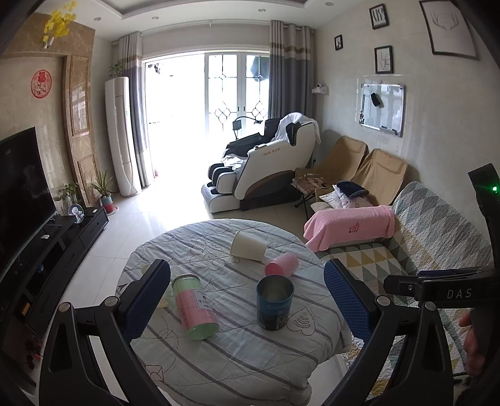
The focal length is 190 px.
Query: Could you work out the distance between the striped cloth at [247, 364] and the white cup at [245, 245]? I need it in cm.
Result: 30
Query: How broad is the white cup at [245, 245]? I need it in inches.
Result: 3
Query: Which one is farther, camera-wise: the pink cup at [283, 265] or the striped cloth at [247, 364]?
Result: pink cup
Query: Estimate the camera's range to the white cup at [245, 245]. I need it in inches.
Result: 19
